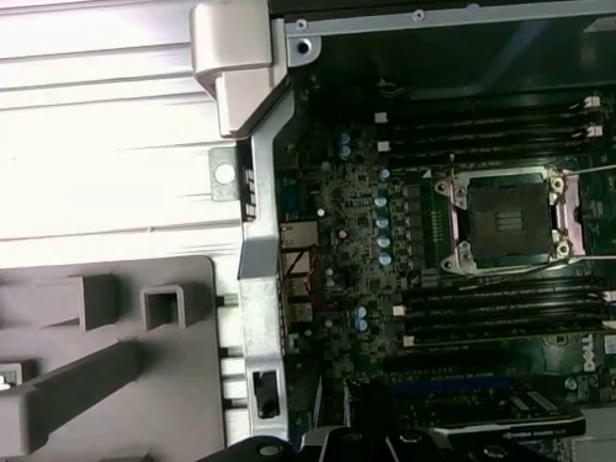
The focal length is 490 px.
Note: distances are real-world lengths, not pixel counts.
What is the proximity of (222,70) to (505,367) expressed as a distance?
27.7cm

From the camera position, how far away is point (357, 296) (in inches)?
13.81

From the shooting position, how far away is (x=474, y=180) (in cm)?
34.4

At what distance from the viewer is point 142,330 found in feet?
1.245

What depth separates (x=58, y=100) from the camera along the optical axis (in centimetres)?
39.4

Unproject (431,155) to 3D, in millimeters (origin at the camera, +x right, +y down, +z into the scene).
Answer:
(89, -54, 347)

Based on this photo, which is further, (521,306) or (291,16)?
(521,306)

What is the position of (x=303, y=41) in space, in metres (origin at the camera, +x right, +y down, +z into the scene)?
(-0.002, -0.081, 0.209)

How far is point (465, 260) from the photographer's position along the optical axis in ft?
1.112

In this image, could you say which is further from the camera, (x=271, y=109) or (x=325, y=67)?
(x=325, y=67)

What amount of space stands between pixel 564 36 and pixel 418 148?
4.80 inches

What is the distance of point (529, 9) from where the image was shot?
0.656 ft

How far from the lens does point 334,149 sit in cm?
35.4

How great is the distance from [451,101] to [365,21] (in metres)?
0.163

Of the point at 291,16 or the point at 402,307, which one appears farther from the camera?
the point at 402,307

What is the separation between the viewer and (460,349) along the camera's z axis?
343 mm

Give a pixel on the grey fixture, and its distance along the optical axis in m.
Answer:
[84, 375], 0.304 m

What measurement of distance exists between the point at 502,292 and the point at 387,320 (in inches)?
3.33
